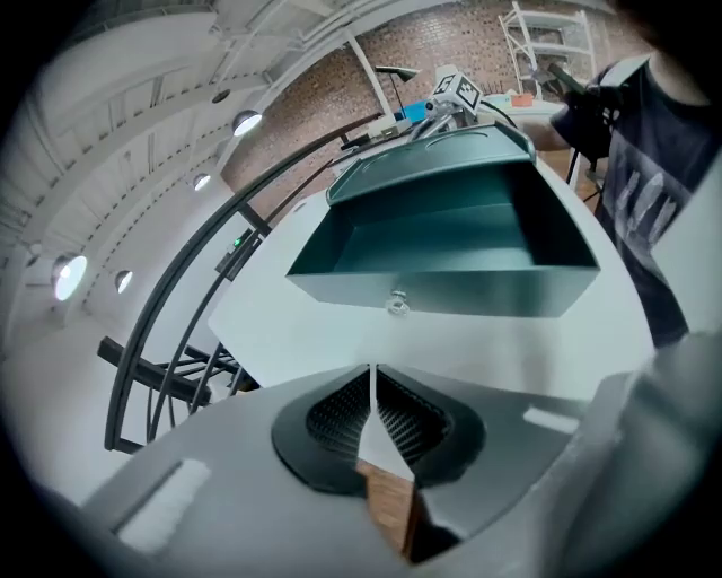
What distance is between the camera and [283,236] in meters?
0.457

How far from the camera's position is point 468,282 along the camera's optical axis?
8.6 centimetres

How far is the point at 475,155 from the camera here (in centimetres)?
12.2

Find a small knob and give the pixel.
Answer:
(397,301)

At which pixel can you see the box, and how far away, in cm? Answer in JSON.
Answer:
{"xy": [451, 254], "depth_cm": 15.3}

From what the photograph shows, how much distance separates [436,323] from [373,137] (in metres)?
1.580

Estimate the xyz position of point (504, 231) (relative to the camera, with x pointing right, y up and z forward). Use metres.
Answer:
(0.138, 0.054, 0.134)

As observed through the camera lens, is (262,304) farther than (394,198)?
Yes

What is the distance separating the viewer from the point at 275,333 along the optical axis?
218 millimetres

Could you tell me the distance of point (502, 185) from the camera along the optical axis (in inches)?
5.21

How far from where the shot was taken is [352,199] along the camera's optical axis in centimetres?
21.3

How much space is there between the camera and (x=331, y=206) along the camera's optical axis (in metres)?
0.222

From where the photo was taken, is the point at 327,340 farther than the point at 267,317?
No

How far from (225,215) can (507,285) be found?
3.274ft

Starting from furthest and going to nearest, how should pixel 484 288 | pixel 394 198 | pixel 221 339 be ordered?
pixel 221 339
pixel 394 198
pixel 484 288

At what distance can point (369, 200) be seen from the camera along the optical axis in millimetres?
209

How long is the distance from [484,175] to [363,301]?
0.180 meters

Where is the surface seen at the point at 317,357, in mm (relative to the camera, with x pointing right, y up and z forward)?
(-48, -73, 166)

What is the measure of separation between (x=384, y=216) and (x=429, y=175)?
9.0 centimetres
